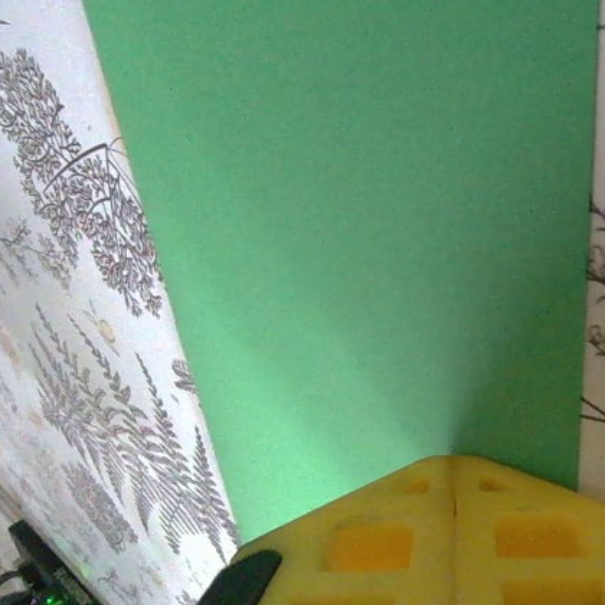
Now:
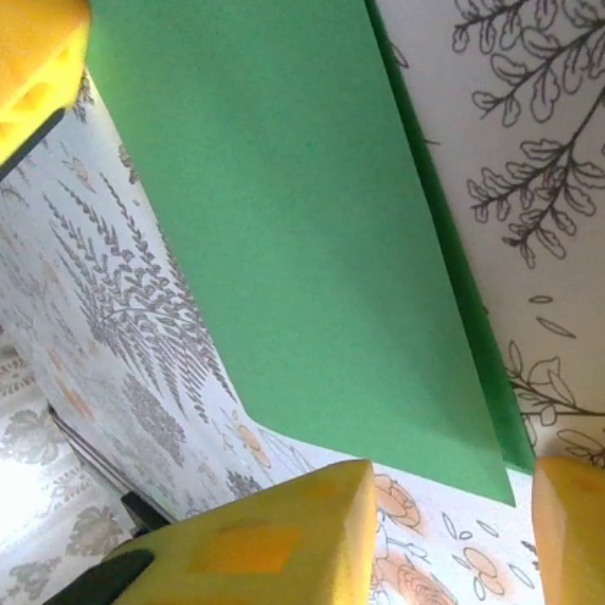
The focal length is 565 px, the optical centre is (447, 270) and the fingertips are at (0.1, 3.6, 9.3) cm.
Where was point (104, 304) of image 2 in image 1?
[77, 411]
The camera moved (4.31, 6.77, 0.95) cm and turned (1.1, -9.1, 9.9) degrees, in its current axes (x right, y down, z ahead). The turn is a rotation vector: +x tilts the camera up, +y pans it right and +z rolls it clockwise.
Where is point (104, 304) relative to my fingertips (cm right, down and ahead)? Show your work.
Same point in image 1: (77, 411)
Lens distortion: small
Corrected for the turn = (77, 411) rotated by (-1.1, 9.1, -9.9) degrees = (219, 460)
Shift in y = 460 - 304 = 156 px
Pixels from centre = 460 - 270 = 190 px
Depth = (focal length * move down - pixels from centre * move ahead) / shift = (565 * 6.77 - 190 * 0.95) / 156 = (3825.05 - 180.5) / 156 = 3644.55 / 156 = 23.4 cm
Right of the camera ≈ -14.4 cm
Down from the camera ≈ 1.4 cm
From the fingertips = (right, down, depth) - fingertips = (-14.4, 1.4, 23.4) - (0.1, 3.6, 9.3) = (-14.5, -2.2, 14.1) cm
Would closing now pinch that exact spot? no
